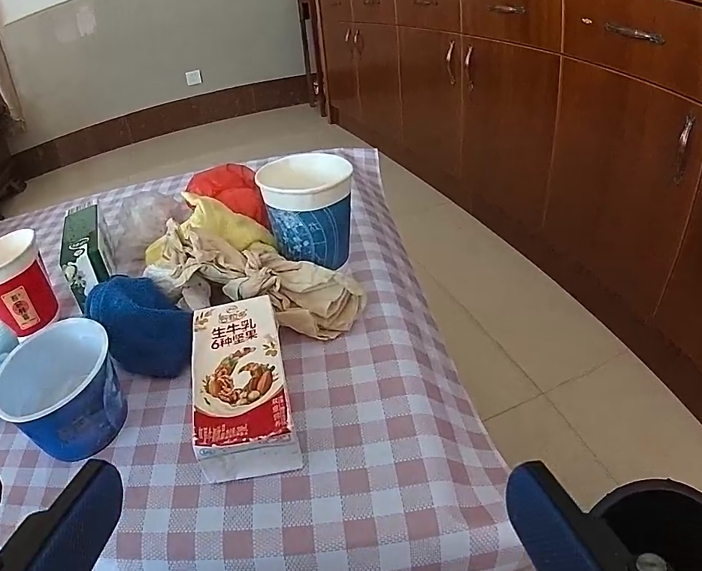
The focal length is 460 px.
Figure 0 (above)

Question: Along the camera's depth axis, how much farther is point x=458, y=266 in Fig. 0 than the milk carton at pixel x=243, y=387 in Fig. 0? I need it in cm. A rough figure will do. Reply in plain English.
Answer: Point x=458, y=266 in Fig. 0 sits 95 centimeters further back.

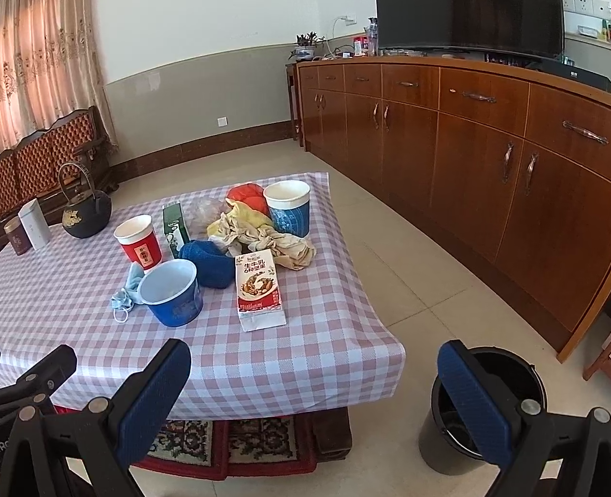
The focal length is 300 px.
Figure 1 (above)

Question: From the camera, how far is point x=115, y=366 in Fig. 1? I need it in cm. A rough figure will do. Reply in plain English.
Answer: That's 29 centimeters.

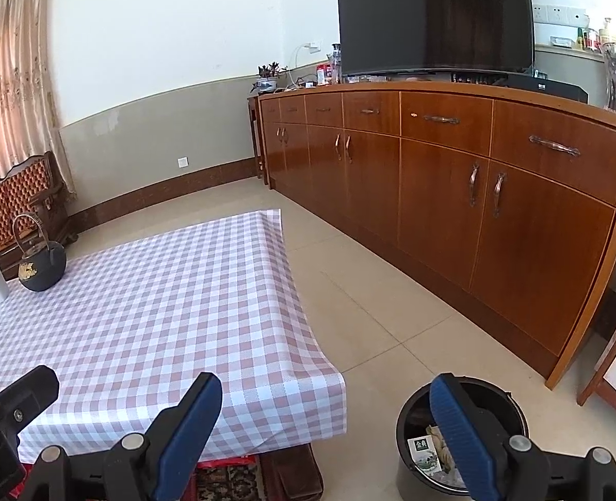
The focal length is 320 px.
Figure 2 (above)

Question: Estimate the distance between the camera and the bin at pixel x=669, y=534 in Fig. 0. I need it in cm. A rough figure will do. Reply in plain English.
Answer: Looks like 40 centimeters.

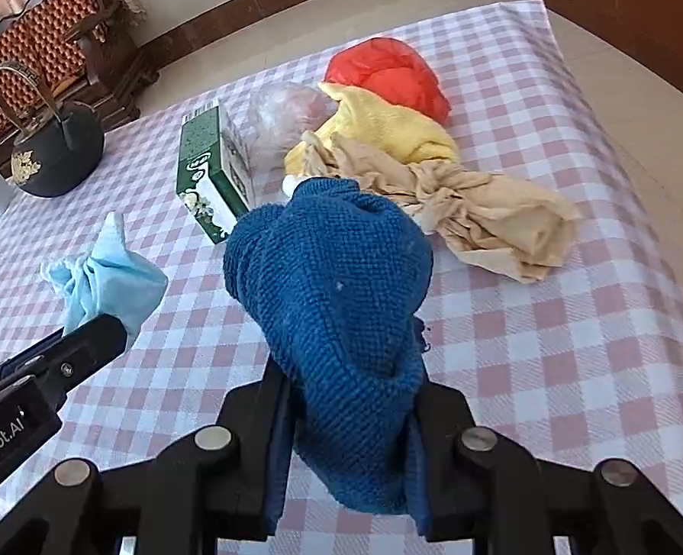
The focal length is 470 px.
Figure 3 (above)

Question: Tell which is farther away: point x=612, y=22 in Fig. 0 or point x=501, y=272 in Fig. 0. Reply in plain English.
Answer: Point x=501, y=272 in Fig. 0 is further.

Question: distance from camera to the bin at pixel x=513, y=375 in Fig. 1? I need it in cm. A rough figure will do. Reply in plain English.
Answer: I'd estimate 46 centimeters.

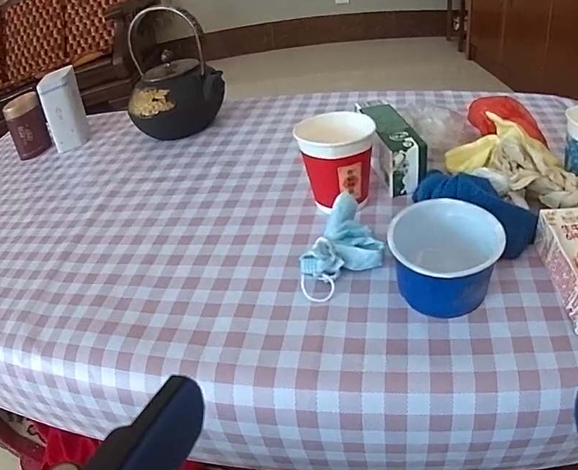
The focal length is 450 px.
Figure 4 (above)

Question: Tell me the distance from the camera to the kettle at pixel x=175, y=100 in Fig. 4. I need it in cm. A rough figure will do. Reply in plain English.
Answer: Close to 57 centimeters.

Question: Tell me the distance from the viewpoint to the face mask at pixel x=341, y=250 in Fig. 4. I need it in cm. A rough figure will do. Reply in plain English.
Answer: That's 34 centimeters.

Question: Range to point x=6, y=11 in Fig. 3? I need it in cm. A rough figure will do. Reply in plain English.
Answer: It's 196 centimeters away.

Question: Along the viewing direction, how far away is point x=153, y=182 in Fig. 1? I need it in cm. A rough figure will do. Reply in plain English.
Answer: The depth is 229 centimeters.

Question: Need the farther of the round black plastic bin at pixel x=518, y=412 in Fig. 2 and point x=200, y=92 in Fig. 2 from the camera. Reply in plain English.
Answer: Point x=200, y=92 in Fig. 2, I'd say.

